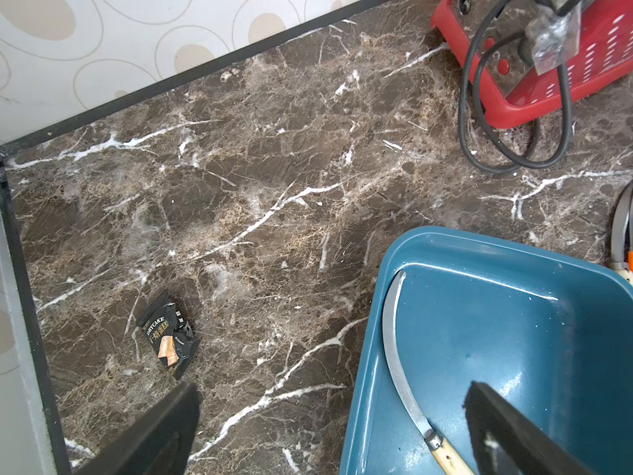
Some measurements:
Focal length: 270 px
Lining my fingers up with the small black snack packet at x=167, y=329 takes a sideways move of 179 millimetres to the left.
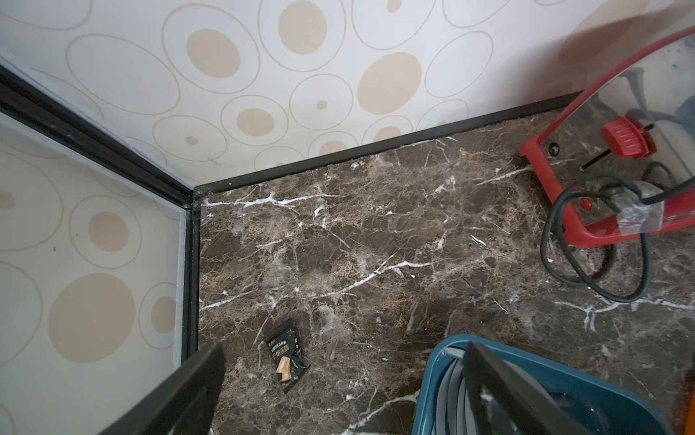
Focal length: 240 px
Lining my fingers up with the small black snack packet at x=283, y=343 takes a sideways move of 89 millimetres to the left.
